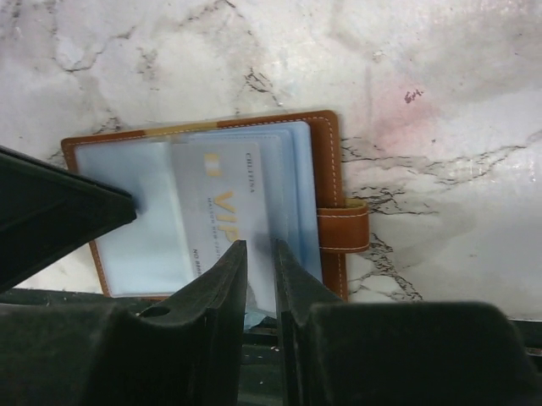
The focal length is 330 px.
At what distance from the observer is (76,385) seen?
0.029 m

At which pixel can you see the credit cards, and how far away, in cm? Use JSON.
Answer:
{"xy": [222, 203], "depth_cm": 16.3}

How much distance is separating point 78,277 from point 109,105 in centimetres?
13.3

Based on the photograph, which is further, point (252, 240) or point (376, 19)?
point (252, 240)

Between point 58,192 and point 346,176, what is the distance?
13.4 cm

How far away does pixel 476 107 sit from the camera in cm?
13.2

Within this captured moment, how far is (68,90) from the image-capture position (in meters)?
0.191

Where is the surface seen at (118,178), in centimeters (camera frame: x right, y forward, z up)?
(-8.5, 18.2, 1.5)

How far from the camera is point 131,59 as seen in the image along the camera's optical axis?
0.566 feet

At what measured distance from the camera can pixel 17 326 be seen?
3.2 centimetres

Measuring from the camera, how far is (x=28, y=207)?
0.143 meters

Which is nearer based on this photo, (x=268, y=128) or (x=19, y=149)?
(x=268, y=128)

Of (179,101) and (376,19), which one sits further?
(179,101)

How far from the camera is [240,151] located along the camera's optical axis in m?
0.149

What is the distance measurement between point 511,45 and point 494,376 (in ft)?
0.453

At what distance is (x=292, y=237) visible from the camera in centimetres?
15.4

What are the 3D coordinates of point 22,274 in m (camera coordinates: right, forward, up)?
(-0.107, 0.141, -0.030)

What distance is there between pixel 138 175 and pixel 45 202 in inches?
1.78
